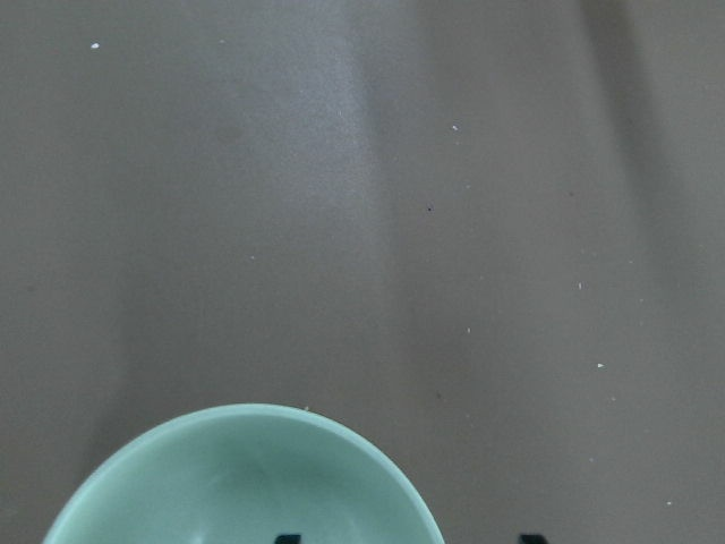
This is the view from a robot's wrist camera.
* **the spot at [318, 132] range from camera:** 25 cm
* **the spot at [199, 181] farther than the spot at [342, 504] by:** 4 cm
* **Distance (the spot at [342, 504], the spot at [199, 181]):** 16 cm
